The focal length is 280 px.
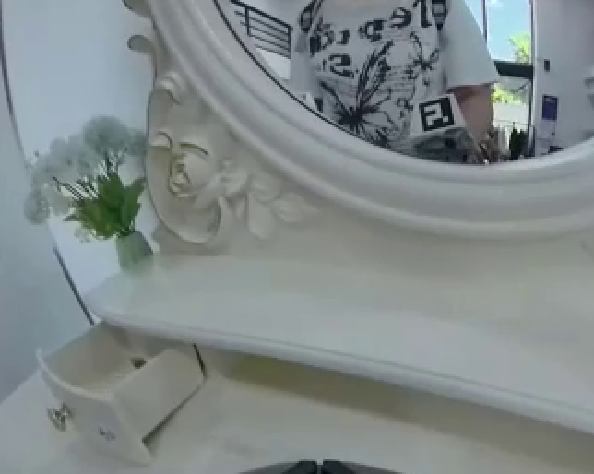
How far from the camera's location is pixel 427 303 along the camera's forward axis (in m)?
0.201

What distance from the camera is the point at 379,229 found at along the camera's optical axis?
234 mm

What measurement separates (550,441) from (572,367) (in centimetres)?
9.5

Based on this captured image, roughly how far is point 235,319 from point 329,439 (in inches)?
4.87

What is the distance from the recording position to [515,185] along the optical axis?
16.6 centimetres

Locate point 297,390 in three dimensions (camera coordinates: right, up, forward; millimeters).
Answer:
(-1, -142, 234)

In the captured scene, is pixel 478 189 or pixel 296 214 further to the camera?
pixel 296 214

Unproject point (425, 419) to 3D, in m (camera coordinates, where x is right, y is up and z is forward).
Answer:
(0.109, -0.148, 0.184)

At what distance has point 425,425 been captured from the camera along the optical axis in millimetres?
179

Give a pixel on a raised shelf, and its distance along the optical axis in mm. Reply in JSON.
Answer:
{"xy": [462, 353], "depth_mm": 141}

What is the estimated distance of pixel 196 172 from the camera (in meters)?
0.283

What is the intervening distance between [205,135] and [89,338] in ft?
0.841

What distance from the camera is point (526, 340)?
0.144 m

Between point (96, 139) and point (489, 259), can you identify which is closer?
point (489, 259)

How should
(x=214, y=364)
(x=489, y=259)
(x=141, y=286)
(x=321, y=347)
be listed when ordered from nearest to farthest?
(x=321, y=347) → (x=489, y=259) → (x=214, y=364) → (x=141, y=286)

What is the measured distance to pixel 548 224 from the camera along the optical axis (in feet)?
0.516

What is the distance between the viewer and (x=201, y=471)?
0.162 metres

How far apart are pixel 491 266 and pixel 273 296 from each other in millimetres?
183
